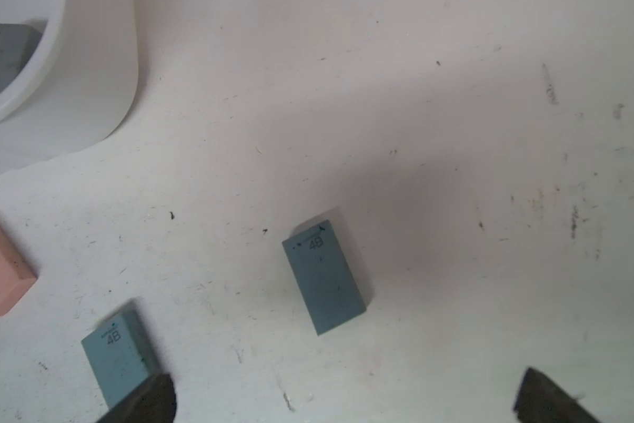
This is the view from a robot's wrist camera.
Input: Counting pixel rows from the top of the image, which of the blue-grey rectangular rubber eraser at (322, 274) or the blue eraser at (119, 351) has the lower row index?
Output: the blue-grey rectangular rubber eraser
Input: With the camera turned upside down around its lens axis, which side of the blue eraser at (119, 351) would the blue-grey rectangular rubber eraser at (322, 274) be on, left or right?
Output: left
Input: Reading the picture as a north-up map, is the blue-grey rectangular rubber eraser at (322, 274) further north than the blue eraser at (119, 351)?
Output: yes
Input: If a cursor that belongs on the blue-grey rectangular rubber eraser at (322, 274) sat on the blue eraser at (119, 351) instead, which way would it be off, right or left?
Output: left
